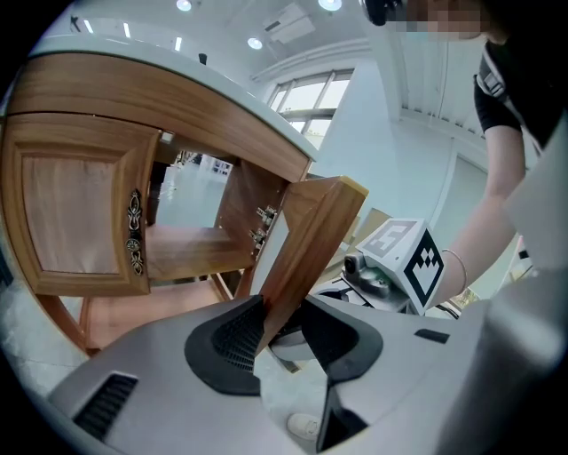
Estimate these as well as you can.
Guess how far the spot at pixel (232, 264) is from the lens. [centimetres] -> roughly 34.7 centimetres
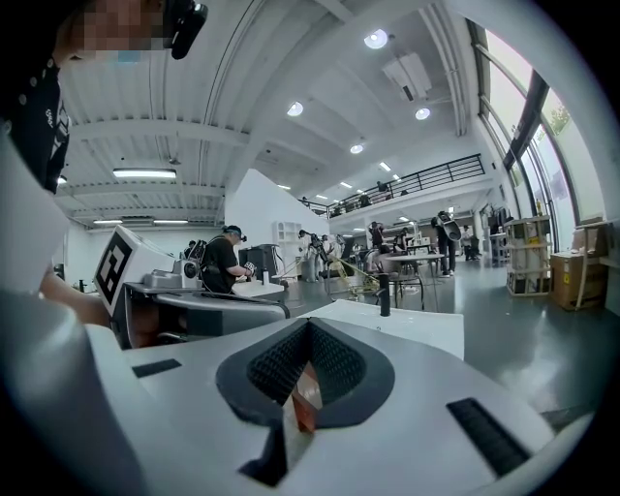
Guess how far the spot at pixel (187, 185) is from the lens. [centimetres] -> roughly 275.6 centimetres
